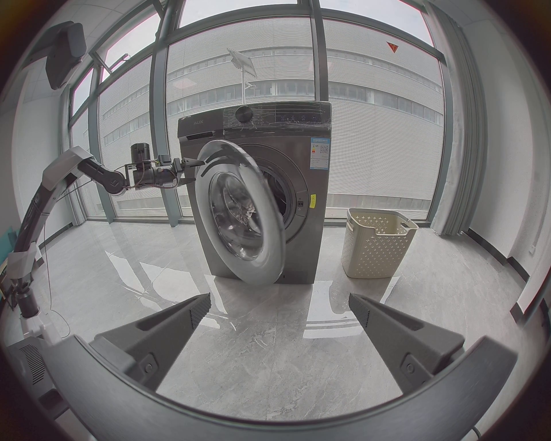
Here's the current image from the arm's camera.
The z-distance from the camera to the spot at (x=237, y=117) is 17.3 inches.
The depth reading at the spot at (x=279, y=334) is 20.7 inches.
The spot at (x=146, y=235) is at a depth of 49.1 inches.
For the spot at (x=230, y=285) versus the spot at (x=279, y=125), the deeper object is the spot at (x=230, y=285).
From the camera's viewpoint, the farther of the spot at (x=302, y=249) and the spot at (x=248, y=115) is the spot at (x=302, y=249).
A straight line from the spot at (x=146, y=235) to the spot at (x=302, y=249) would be 62.2 inches long.
